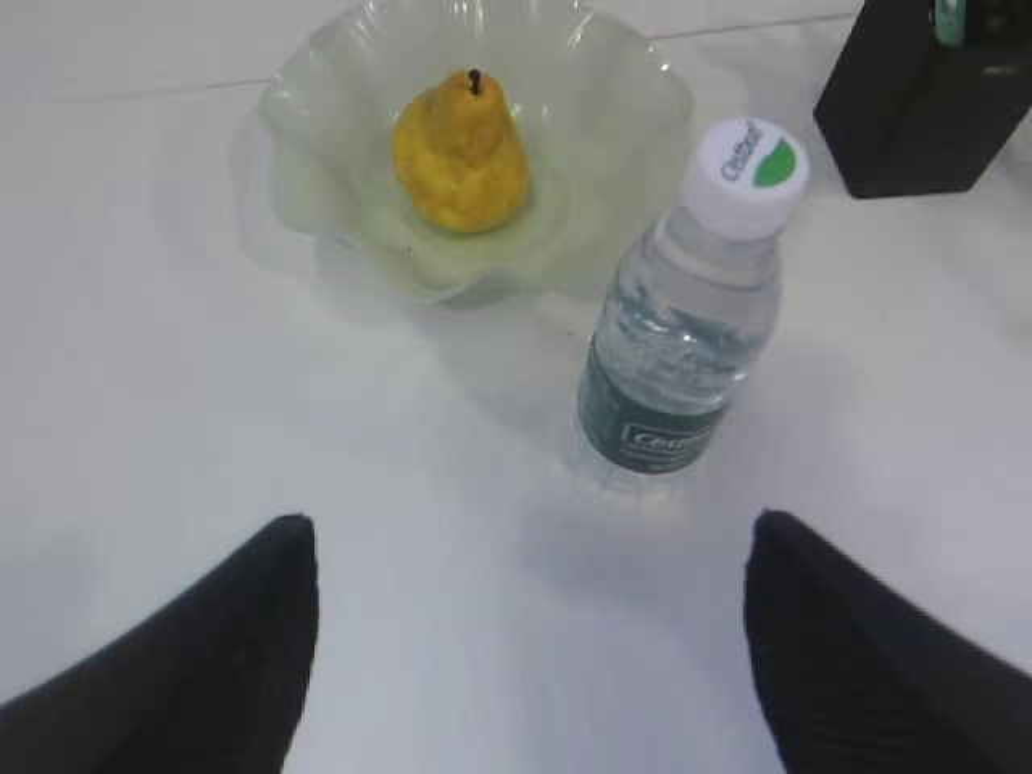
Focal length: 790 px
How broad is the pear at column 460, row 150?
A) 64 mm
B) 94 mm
A) 64 mm
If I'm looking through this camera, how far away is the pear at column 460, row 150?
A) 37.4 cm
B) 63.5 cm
A) 37.4 cm
